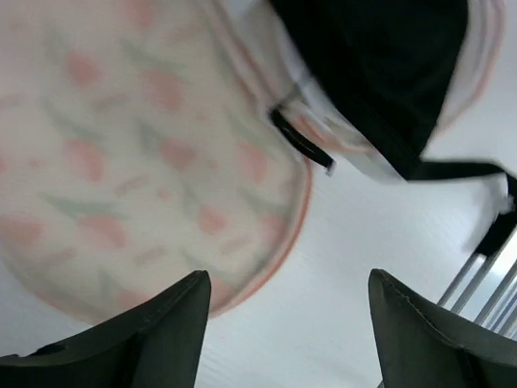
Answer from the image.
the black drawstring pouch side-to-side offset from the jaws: right by 5.6 cm
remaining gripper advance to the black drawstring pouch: 14.4 cm
